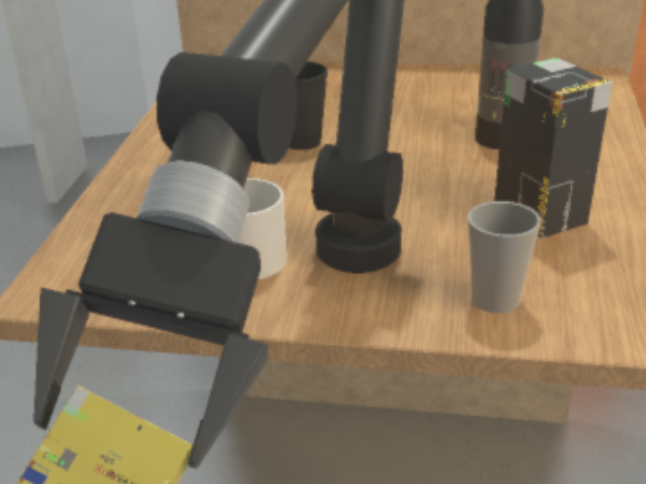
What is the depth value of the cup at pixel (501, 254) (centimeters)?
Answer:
Approximately 87.0 centimeters
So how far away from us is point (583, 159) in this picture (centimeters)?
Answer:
Approximately 101.4 centimeters
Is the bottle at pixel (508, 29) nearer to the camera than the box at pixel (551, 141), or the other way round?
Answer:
The box
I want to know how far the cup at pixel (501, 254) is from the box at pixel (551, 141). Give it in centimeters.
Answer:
Approximately 18.3 centimeters
